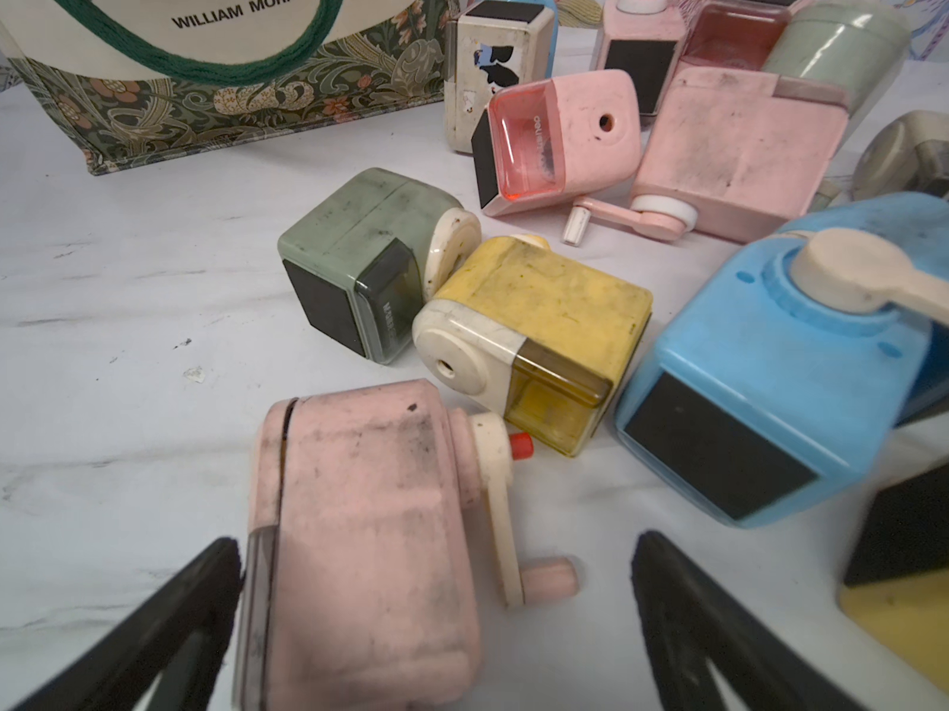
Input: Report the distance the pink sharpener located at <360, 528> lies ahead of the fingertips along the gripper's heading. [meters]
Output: 0.011 m along the approach axis.
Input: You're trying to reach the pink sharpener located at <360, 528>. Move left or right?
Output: Left!
